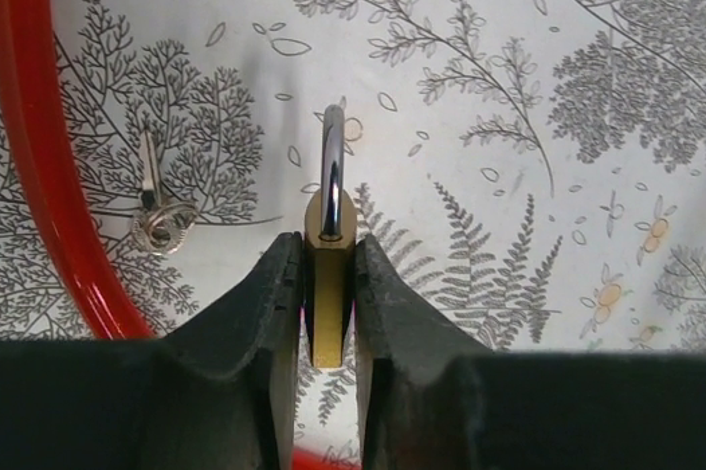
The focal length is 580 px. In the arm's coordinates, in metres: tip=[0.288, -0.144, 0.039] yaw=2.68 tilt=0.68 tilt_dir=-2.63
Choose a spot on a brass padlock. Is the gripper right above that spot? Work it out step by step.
Brass padlock: pixel (329, 216)
Going straight down, the gripper lands at: (286, 205)
Error right in the image ≈ -0.006 m (measured parallel to the ground, though from here the point appears right of the landing spot)
Error up in the image ≈ 0.015 m
Image right, in the arm's axes = (cos(yaw), sin(yaw)) = (cos(2.68), sin(2.68)) = (-0.895, 0.445)
Image up, in the arm's axes = (-sin(yaw), cos(yaw)) = (-0.445, -0.895)
Move = error right · image right + error up · image up = -0.006 · (-0.895, 0.445) + 0.015 · (-0.445, -0.895) = (-0.001, -0.016) m
New position = tip + move = (0.288, -0.144) + (-0.001, -0.016) = (0.287, -0.160) m
Distance to move = √((-0.001)² + (-0.016)²) = 0.016 m
Lined up (within 0.02 m)? 0.016 < 0.02, so yes
